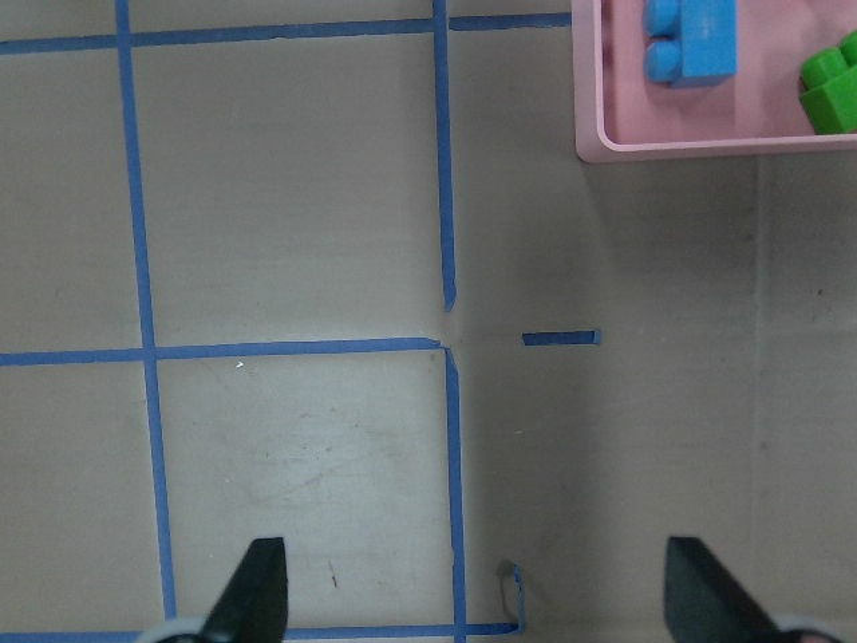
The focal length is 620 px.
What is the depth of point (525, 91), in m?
0.470
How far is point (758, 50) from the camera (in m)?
0.460
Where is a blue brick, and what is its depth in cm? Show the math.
Pixel: (694, 50)
Opposite edges: (651, 43), (735, 43)
Span in pixels = 735 − 651 = 84 px
Actual span ≈ 5.6 cm
Distance = focal length × actual span / span in pixels = 620 × 5.6 / 84 = 41.3 cm
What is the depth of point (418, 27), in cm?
46.6
